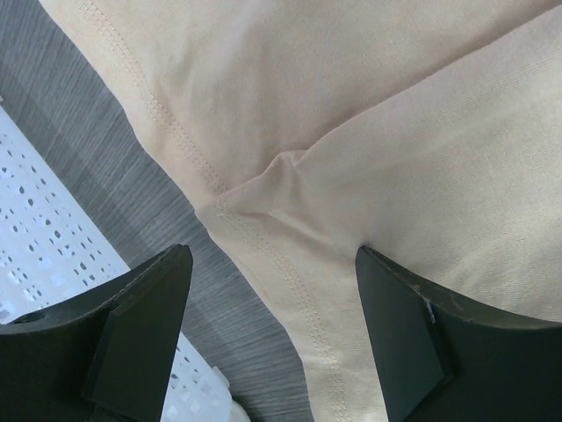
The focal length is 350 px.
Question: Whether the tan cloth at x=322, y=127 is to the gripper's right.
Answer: Yes.

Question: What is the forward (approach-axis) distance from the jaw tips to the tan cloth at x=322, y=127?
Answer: 3.3 cm.

